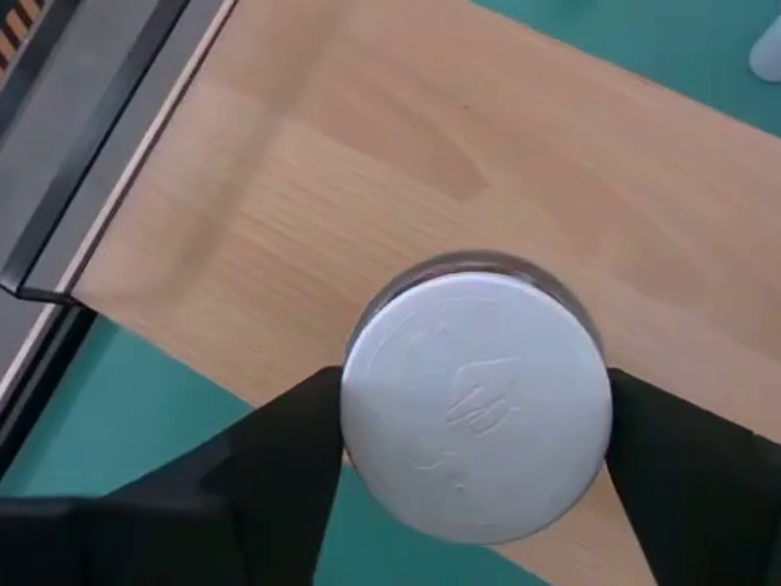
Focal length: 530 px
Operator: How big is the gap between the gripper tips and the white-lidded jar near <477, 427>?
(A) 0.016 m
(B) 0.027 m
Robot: A
